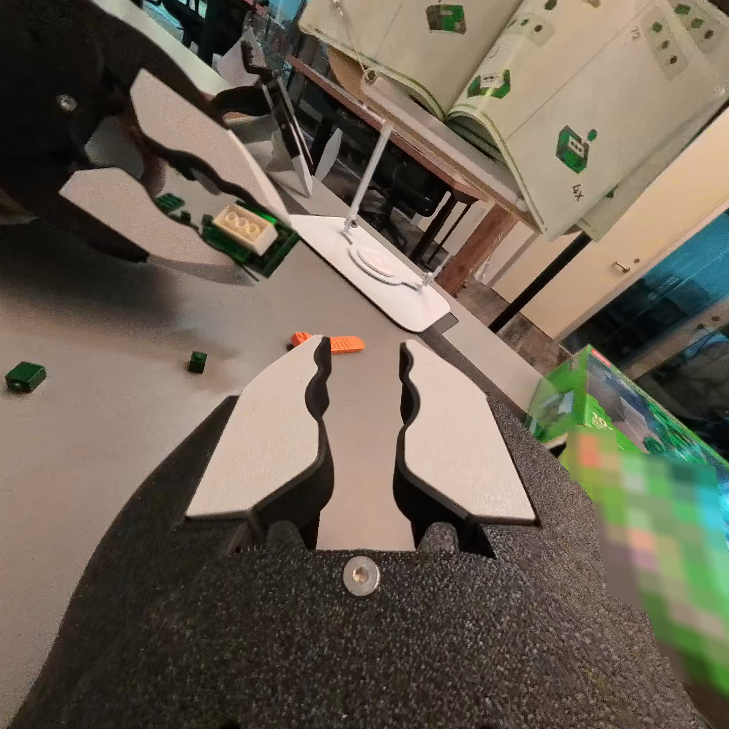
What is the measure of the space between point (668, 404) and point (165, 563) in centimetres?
306.1

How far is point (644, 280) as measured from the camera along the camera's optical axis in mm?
2894

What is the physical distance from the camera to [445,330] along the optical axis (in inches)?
16.04

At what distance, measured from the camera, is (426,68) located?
28.1 cm

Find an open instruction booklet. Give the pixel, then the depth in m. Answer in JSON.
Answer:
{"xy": [552, 98], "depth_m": 0.257}

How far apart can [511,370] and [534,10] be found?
1.155 ft

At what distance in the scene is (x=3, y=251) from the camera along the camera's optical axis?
17.2 centimetres

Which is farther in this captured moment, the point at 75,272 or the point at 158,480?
the point at 75,272

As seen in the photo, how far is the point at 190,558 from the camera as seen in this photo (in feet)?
0.180

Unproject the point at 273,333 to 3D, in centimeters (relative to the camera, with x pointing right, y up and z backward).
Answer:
(-7.1, 2.4, -23.7)

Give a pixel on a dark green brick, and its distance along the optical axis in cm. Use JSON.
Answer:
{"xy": [26, 376], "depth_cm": 13.0}

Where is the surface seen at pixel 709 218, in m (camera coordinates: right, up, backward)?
(2.791, 1.180, -2.472)

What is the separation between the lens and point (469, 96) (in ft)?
0.863

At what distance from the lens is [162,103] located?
5.94 inches

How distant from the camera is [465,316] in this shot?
18.88 inches

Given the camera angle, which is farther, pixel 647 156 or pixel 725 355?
pixel 725 355

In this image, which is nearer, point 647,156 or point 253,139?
point 647,156

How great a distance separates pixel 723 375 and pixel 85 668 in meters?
3.635

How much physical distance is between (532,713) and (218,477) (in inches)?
2.53

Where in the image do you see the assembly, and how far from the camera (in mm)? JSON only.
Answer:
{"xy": [276, 252], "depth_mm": 173}

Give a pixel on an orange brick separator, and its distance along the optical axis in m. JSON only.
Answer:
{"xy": [347, 344], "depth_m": 0.265}
